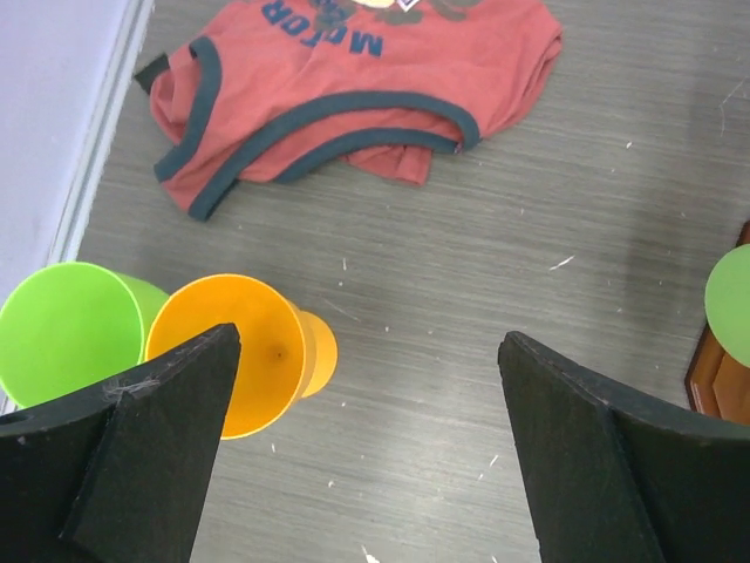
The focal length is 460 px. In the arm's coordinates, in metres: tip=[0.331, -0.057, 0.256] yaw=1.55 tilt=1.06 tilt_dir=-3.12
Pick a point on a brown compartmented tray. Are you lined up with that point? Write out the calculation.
Brown compartmented tray: pixel (717, 381)
Where the gripper would land if lowered straight down: (387, 354)
Error right in the image: about 0.261 m
Error up in the image: about -0.020 m
Image right, in the arm's axes = (cos(yaw), sin(yaw)) = (cos(1.55), sin(1.55)) = (0.021, 1.000)
Image up, in the arm's axes = (-sin(yaw), cos(yaw)) = (-1.000, 0.021)
Move = error right * image right + error up * image up = 0.261 * (0.021, 1.000) + (-0.020) * (-1.000, 0.021) = (0.025, 0.261) m
Goal = tip + move = (0.331, -0.057) + (0.025, 0.261) = (0.356, 0.204) m
Length of the move = sqrt(0.025^2 + 0.261^2) = 0.262 m
Lined up (within 0.02 m)? 0.262 >= 0.02, so no
